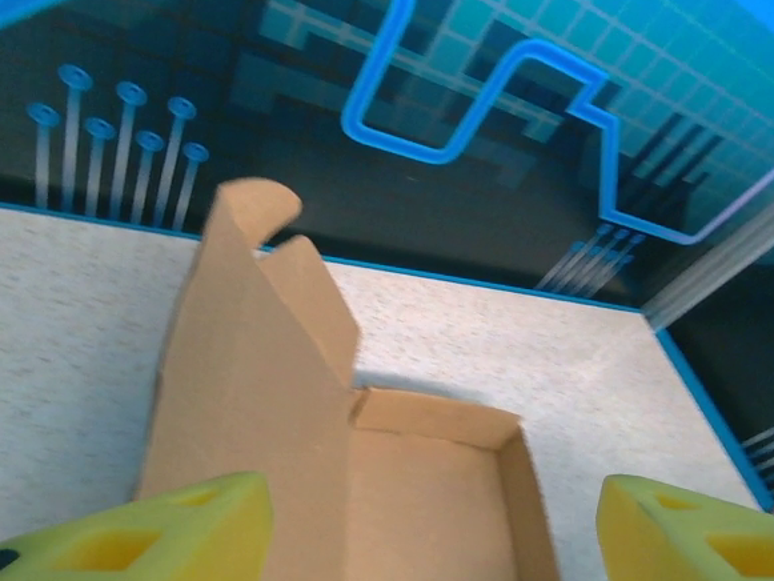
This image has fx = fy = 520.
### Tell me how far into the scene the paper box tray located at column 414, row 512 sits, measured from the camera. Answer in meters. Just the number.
0.439

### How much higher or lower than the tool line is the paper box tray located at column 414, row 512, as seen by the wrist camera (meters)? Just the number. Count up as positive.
-0.280

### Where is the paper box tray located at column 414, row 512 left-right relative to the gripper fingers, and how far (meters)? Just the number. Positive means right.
-0.015

